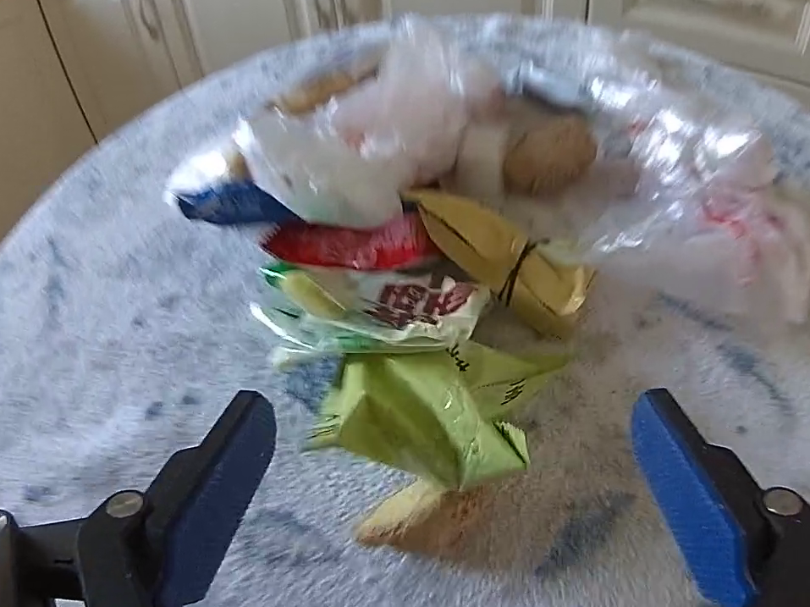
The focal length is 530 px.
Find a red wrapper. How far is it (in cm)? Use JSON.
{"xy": [360, 245], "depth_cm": 18.5}
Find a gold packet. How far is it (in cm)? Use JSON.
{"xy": [504, 257], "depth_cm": 17.4}
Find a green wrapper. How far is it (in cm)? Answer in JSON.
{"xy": [428, 418], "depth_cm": 12.2}
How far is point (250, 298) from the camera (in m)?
0.198
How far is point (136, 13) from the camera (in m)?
0.842
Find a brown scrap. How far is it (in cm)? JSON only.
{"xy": [411, 515], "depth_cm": 12.3}
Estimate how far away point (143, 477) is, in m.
0.145
